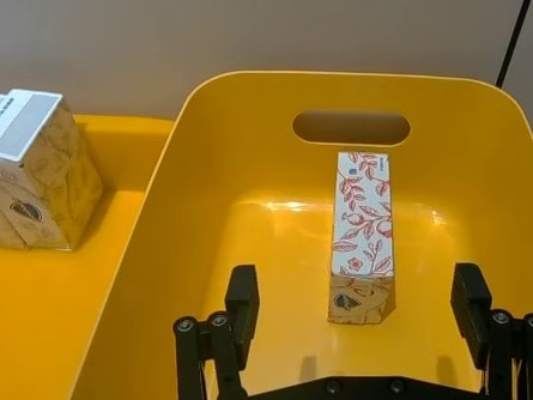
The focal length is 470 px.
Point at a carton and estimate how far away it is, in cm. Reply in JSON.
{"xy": [363, 224], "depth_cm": 28.8}
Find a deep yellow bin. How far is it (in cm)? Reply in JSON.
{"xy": [241, 192], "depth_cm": 36.9}
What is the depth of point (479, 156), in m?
0.320
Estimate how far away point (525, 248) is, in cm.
26.0
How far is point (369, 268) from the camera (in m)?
0.267
